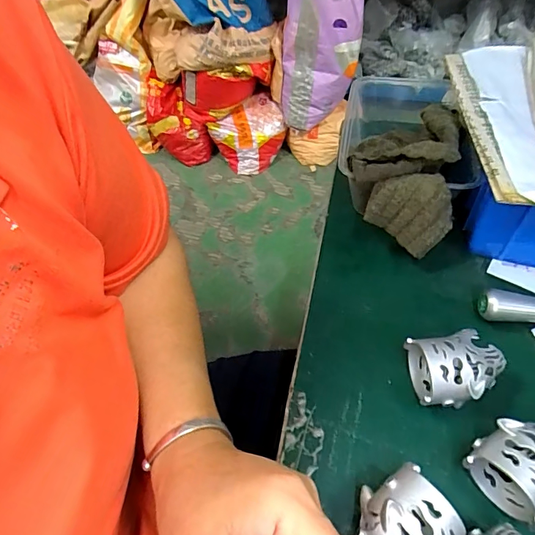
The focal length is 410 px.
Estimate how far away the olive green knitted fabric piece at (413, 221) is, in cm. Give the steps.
Edges: (363, 217), (452, 217)
Actual size ≈ 6.9 cm
Apparent size = 452 - 363 = 89 px
Depth = focal length × actual size / apparent size = 410 × 6.9 / 89 = 31.8 cm
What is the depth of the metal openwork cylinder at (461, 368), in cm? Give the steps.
Edges: (406, 361), (507, 361)
Actual size ≈ 6.3 cm
Apparent size = 507 - 406 = 101 px
Depth = focal length × actual size / apparent size = 410 × 6.3 / 101 = 25.6 cm
